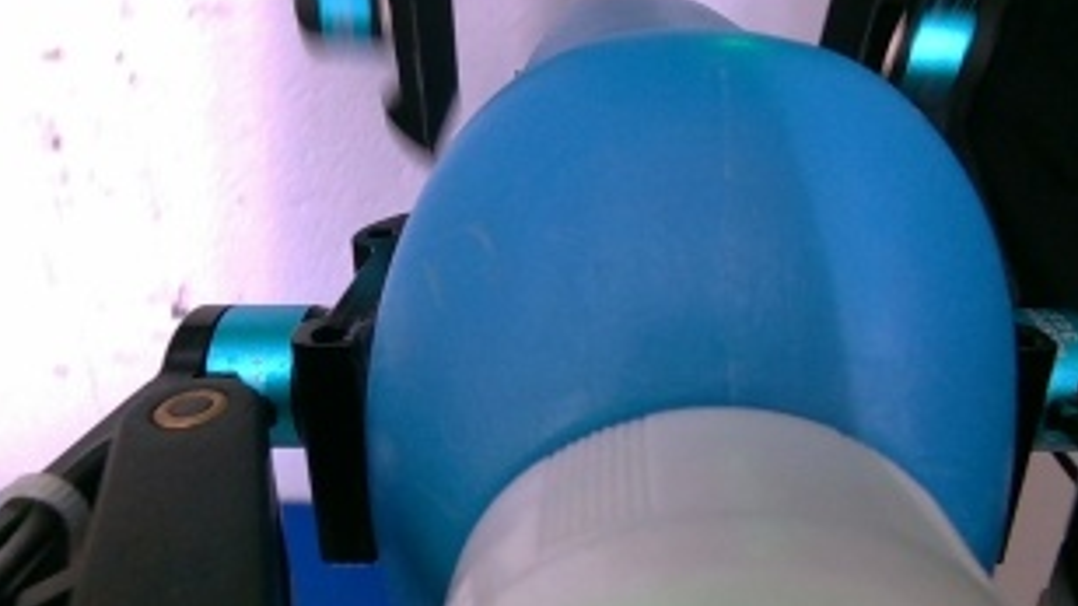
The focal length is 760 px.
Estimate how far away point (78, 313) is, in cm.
29.7
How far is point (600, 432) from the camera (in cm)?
6.2
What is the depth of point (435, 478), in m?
0.068
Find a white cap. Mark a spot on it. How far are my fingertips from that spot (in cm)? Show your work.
Where the fingertips would meet: pixel (635, 303), depth: about 11.4 cm
White cap: pixel (715, 541), depth: about 4.8 cm
Ahead = object depth - fingertip depth = 4.8 - 11.4 = -6.6 cm
Right of the fingertips: about 0.0 cm
Down from the fingertips: about 1.1 cm
Straight-line distance = sqrt(ahead^2 + right^2 + down^2) = sqrt((-6.6)^2 + 0.0^2 + 1.1^2) = 6.7 cm
